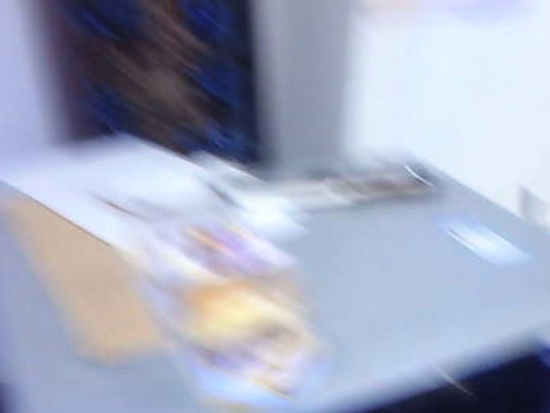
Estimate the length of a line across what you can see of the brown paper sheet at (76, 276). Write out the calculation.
Physical span: about 5.5 cm
Opposite edges: (48, 292), (117, 254)
Span in the image = sqrt((117 - 48)^2 + (292 - 254)^2) = 79 px
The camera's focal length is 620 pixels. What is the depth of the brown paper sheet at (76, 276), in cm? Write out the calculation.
Distance from the camera = focal length * physical span / span in the image = 620 * 5.5 / 79 = 43.2 cm
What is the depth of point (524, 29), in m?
0.889
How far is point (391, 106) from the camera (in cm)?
81.6
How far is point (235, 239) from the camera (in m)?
0.349
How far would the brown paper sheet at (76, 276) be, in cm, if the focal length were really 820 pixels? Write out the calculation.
Distance from the camera = focal length * physical span / span in the image = 820 * 5.5 / 79 = 57.1 cm
